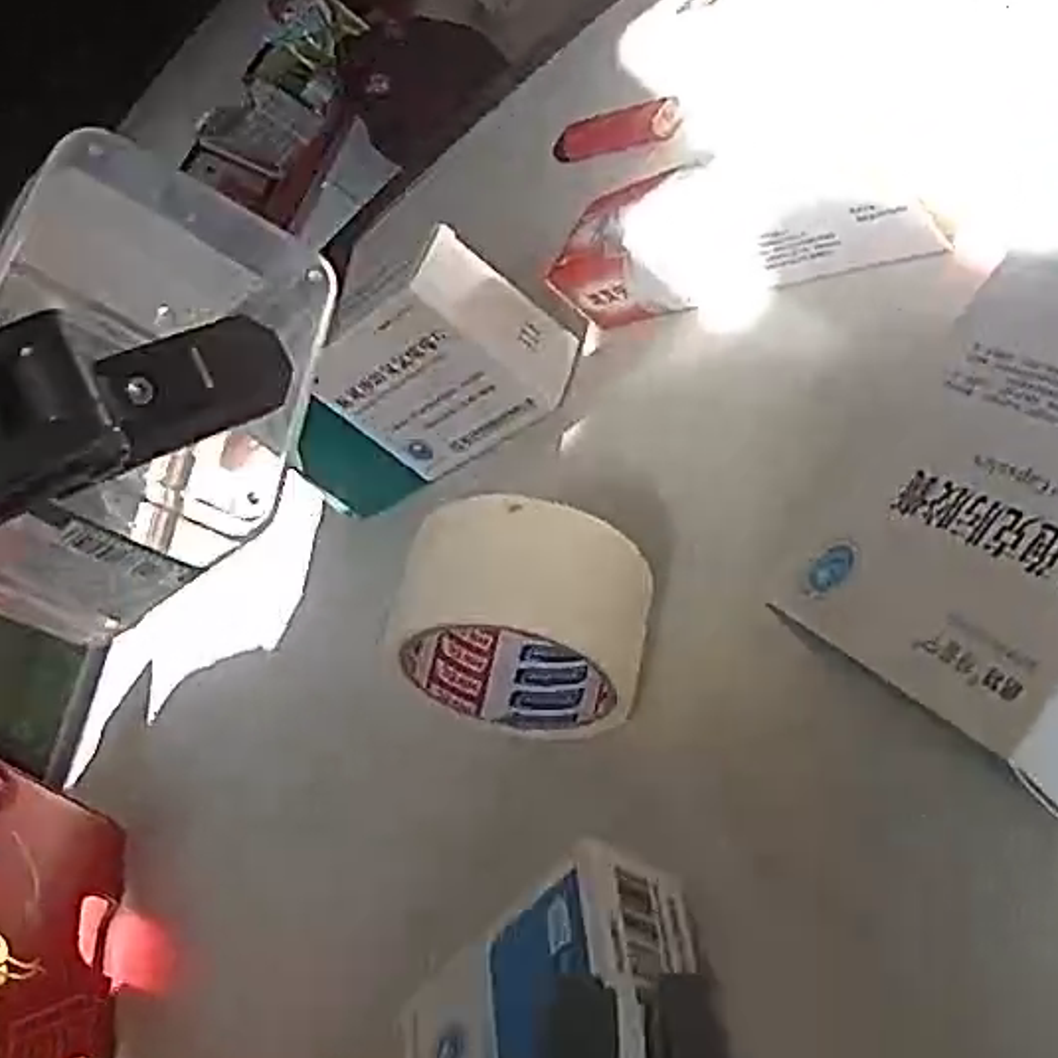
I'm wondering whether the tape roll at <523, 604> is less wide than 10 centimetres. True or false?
true
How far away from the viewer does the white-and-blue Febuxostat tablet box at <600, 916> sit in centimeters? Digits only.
19.8
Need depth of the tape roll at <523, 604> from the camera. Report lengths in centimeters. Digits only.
25.2
